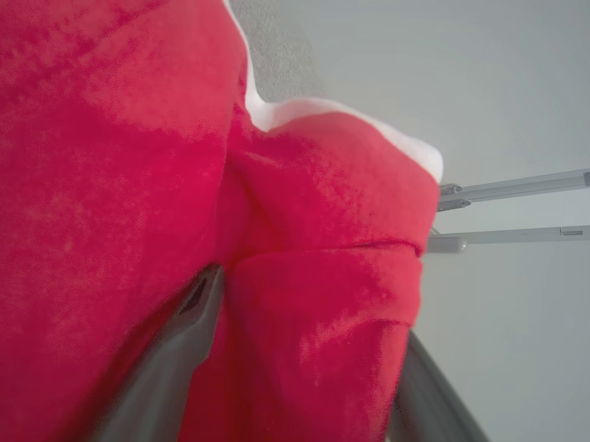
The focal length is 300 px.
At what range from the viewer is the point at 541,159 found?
0.640 metres

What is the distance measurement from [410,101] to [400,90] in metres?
0.035

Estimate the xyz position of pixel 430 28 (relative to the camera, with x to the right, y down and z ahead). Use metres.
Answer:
(0.203, -0.290, 0.458)

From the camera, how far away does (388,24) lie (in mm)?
465

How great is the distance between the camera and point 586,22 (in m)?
0.403

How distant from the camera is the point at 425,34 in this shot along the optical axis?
0.471 m

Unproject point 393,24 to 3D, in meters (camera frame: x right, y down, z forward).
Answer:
(0.150, -0.301, 0.464)

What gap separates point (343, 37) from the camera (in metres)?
0.500

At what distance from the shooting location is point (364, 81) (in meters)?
0.572

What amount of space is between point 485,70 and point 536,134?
0.655 feet

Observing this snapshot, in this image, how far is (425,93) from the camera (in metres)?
0.573

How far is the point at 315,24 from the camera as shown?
490 mm

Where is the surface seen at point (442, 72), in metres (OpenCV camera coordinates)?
(0.253, -0.254, 0.526)

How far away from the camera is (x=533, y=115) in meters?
0.568
